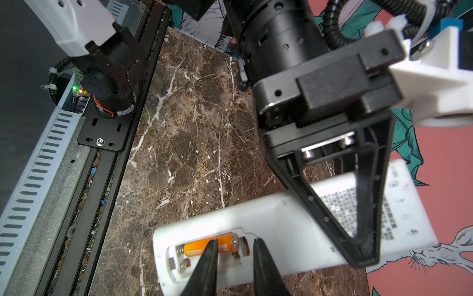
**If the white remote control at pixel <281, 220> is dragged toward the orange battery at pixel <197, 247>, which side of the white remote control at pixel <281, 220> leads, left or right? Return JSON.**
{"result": "left"}

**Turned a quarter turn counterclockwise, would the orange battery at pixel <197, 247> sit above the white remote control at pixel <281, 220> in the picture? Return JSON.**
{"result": "no"}

